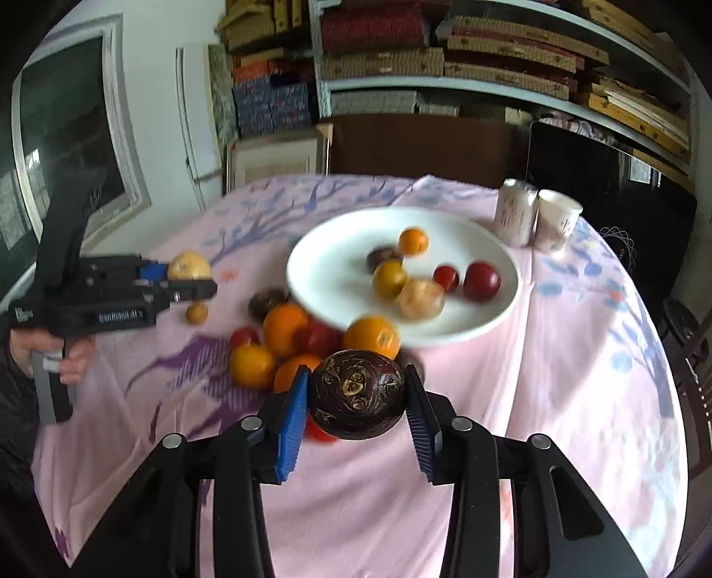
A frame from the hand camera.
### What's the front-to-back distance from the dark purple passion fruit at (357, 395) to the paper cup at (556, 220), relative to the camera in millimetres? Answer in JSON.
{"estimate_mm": 193}

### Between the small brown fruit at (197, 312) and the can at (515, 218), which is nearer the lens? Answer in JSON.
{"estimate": "small brown fruit"}

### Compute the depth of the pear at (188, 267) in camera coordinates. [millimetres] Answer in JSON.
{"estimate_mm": 194}

